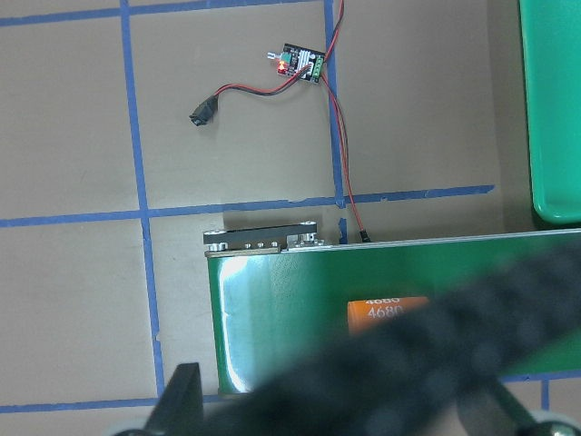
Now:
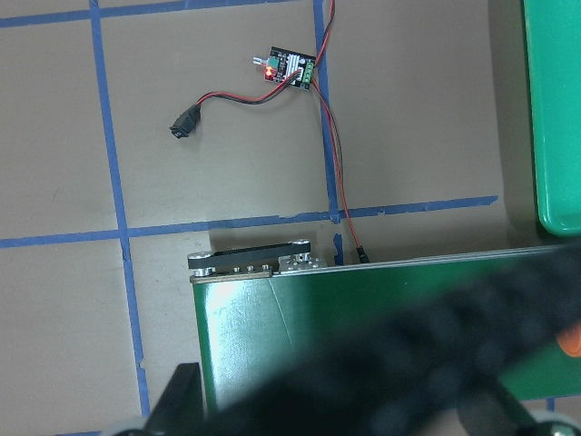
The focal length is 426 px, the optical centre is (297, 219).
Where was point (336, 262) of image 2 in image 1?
[340, 243]
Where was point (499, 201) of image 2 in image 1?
[496, 190]
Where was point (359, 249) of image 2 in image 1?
[363, 232]
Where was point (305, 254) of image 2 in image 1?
[311, 234]
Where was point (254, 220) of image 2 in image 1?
[265, 203]
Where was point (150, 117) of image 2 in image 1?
[171, 106]
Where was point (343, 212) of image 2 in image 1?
[348, 197]
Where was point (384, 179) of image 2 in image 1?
[387, 167]
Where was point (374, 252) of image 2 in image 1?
[376, 234]
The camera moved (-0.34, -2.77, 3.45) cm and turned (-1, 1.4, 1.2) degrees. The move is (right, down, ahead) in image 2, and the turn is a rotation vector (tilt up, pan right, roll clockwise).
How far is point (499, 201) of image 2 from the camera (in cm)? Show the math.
Same point in image 1: (496, 190)
Lens distortion: small
With the camera's turn undone = (496, 190) rotated by (1, -1.4, -1.2) degrees = (483, 179)
Parallax in y = 179 - 201 = -22 px
Pixels from centre = 179 - 219 = -40 px
Depth = (focal length * move down - pixels from centre * move ahead) / parallax = (426 * (-2.77) - (-40) * 3.45) / (-22) = (-1180.02 - (-138)) / (-22) = -1042.02 / (-22) = 47.4 cm
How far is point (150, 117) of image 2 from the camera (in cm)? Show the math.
Same point in image 1: (171, 106)
Lens distortion: small
With the camera's turn undone = (171, 106) rotated by (1, -1.4, -1.2) degrees = (157, 100)
Parallax in y = 100 - 117 = -17 px
Pixels from centre = 100 - 219 = -119 px
Depth = (focal length * move down - pixels from centre * move ahead) / parallax = (426 * (-2.77) - (-119) * 3.45) / (-17) = (-1180.02 - (-410.55)) / (-17) = -769.47 / (-17) = 45.3 cm
